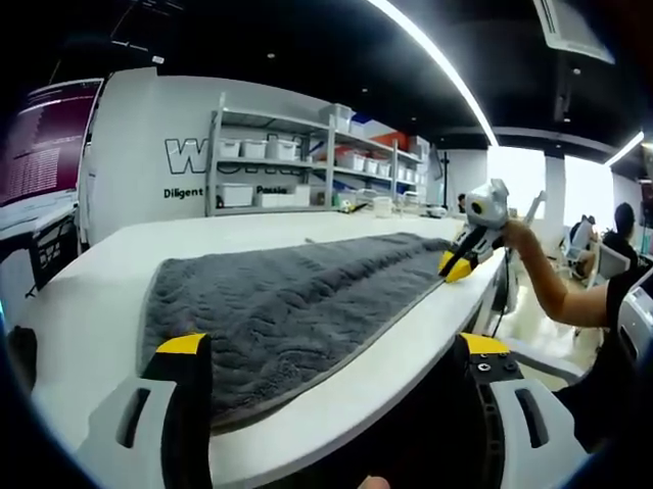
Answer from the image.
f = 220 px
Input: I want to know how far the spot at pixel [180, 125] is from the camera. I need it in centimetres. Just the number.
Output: 195.4
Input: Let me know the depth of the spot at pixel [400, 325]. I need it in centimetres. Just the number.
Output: 19.8
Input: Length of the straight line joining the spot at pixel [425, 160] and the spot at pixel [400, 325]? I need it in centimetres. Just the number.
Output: 555.1
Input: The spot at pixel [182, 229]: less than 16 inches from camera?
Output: nope
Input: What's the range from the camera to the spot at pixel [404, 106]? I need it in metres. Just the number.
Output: 3.487
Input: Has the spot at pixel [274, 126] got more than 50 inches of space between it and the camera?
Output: yep
